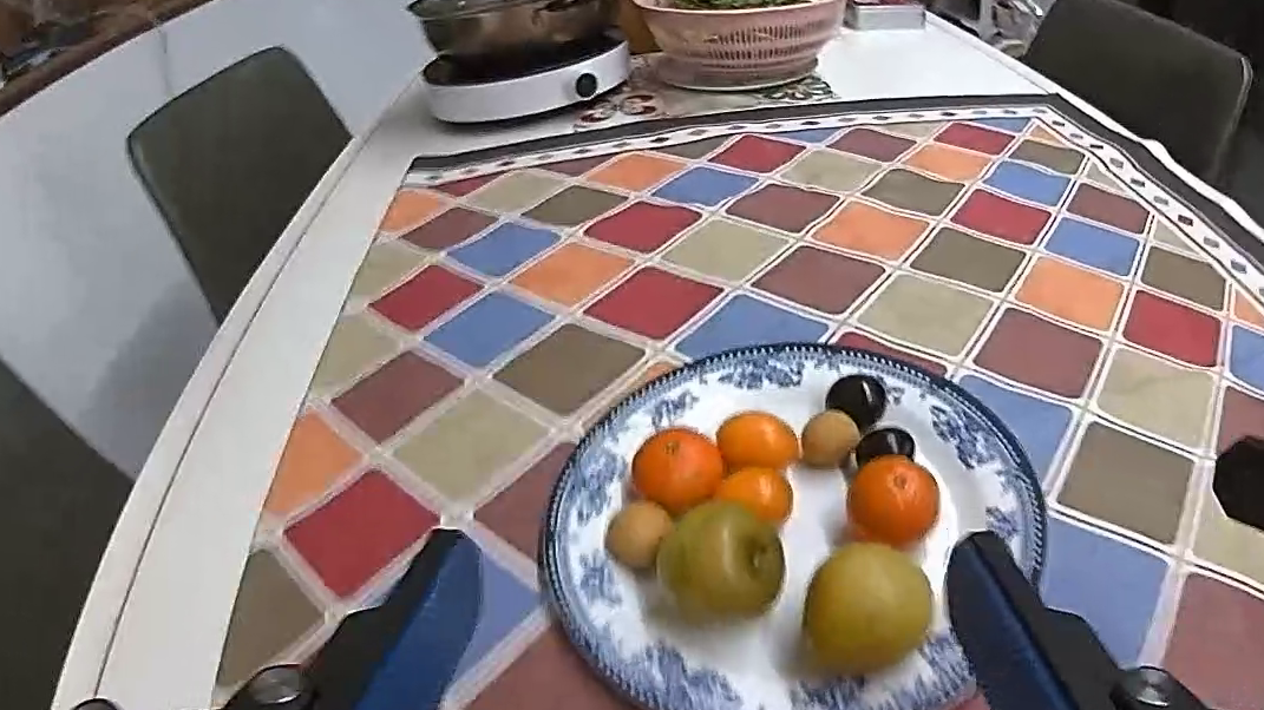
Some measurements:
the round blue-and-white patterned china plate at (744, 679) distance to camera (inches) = 9.8
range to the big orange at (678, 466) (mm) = 309
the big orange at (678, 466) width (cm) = 3.7
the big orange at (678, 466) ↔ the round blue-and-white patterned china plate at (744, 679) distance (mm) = 97
